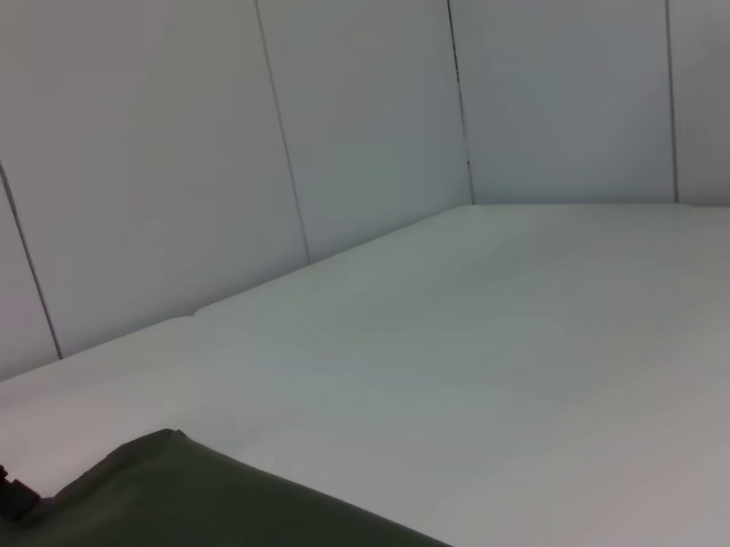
(1) What's the distance from my viewpoint to the shirt near <195, 491> (centimetres)?
Solution: about 47.0 centimetres
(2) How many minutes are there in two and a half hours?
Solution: 150 minutes
(3) How far does the point at <376, 486> lie from the point of view of this shot (centimetres)?
Solution: about 43.9 centimetres
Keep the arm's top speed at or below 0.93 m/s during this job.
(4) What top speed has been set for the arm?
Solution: The arm's top speed is set at 0.93 m/s.
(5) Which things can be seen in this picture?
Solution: Dark greenish cloth, a pale surface, light grey panels, a small black object at the left edge
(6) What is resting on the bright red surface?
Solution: The surface is white, not red; dark fabric lies on it.
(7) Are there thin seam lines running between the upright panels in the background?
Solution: Yes, thin dark lines separate the panels.
(8) Is the point at <408, 41> nearer the camera than the point at <262, 149>, or is it the reverse?
Solution: the point at <262, 149>
